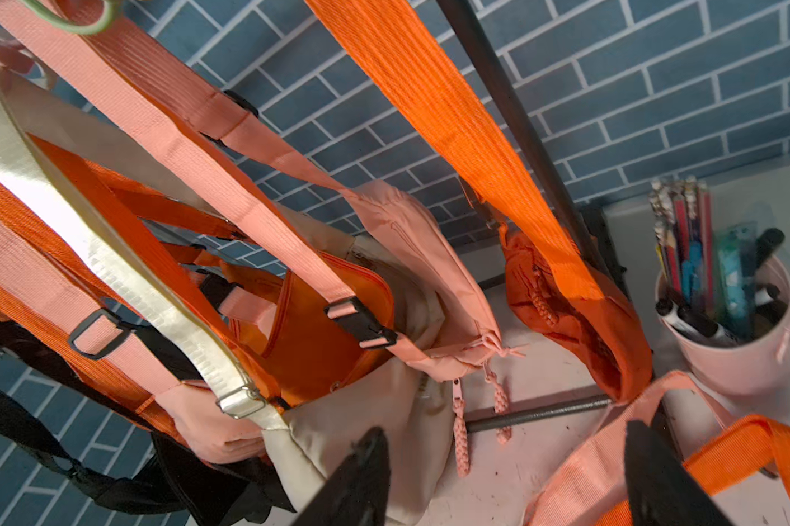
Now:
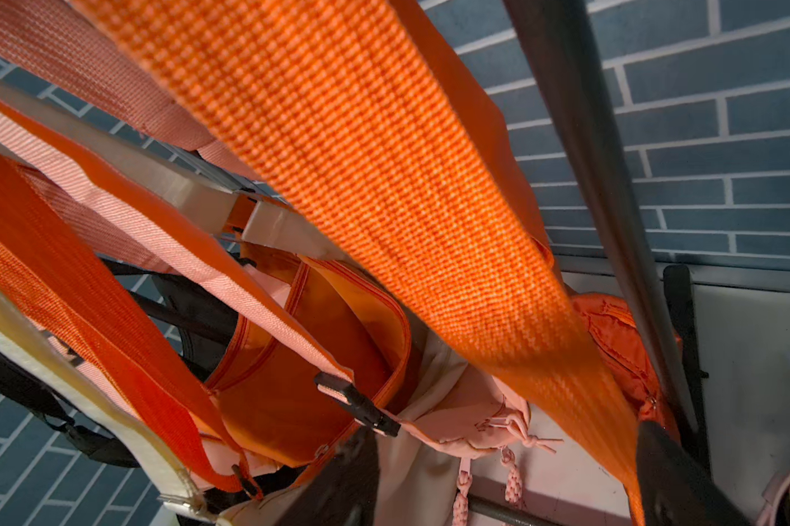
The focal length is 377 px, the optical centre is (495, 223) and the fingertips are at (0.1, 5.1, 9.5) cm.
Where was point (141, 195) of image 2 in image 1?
[201, 148]
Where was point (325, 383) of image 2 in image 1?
[332, 309]
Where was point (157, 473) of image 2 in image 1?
[216, 372]
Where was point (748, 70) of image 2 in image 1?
[582, 37]
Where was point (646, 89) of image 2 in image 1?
[527, 66]
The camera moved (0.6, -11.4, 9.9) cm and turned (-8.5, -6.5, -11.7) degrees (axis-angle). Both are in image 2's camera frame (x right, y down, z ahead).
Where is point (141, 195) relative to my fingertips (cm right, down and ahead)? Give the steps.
Same point in image 1: (201, 148)
Lens distortion: small
Corrected for the turn = (201, 148) rotated by (8.5, 6.5, 11.7) degrees = (277, 43)
Parallax in y = 43 − 195 = -152 px
Pixels from centre = 43 − 223 = -180 px
Depth = (focal length × move down − pixels from centre × move ahead) ÷ parallax = (377 × (-11.4) − (-180) × 9.9) ÷ (-152) = (-4297.8 − (-1782)) ÷ (-152) = -2515.8 ÷ (-152) = 16.6 cm
Right of the camera = (x − centre x) × depth ÷ focal length = (141 − 495) × 16.6 ÷ 377 = -15.6 cm
Down from the camera = (y − centre y) × depth ÷ focal length = (195 − 223) × 16.6 ÷ 377 = -1.2 cm
From the fingertips = (right, down, depth) − fingertips = (-15.6, -1.2, 16.6) − (0.1, 5.1, 9.5) = (-15.7, -6.3, 7.1) cm
Would closing now pinch that exact spot? no
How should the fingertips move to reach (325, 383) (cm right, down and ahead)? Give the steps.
Same point in image 1: (332, 309)
Lens distortion: small
Corrected for the turn = (332, 309) rotated by (8.5, 6.5, 11.7) degrees = (375, 221)
Parallax in y = 221 − 383 = -162 px
Pixels from centre = 221 − 223 = -2 px
Depth = (focal length × move down − pixels from centre × move ahead) ÷ parallax = (377 × (-11.4) − (-2) × 9.9) ÷ (-162) = (-4297.8 − (-19.8)) ÷ (-162) = -4278 ÷ (-162) = 26.4 cm
Right of the camera ≈ -12.0 cm
Down from the camera ≈ 10.5 cm
From the fingertips = (right, down, depth) − fingertips = (-12.0, 10.5, 26.4) − (0.1, 5.1, 9.5) = (-12.1, 5.4, 16.9) cm
Would closing now pinch that exact spot? no
